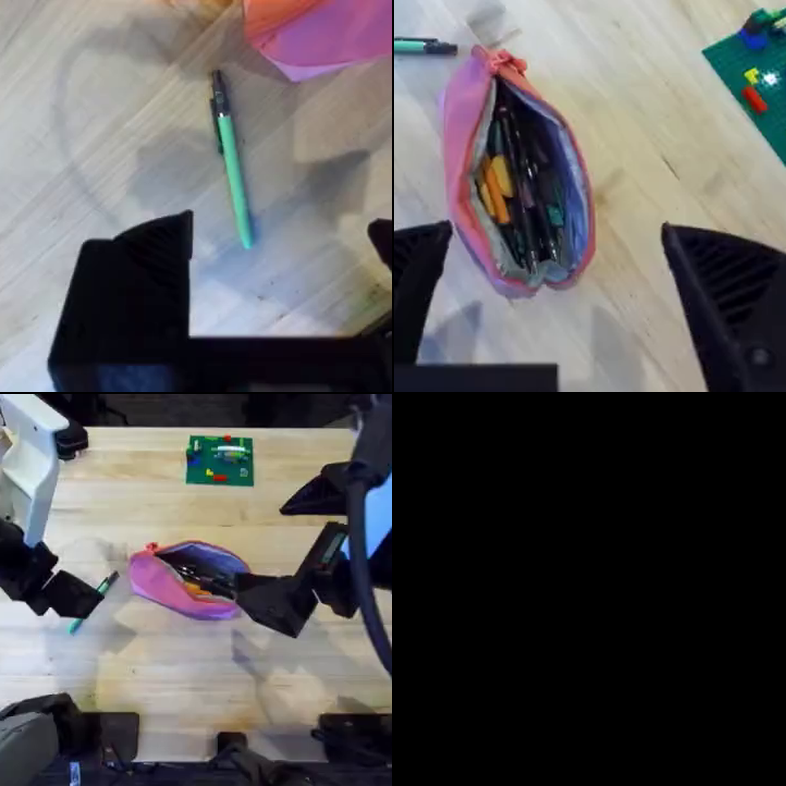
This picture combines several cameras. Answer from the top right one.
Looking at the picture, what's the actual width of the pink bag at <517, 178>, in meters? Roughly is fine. 0.11 m
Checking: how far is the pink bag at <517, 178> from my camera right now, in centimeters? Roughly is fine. 42 cm
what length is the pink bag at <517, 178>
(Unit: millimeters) 205 mm
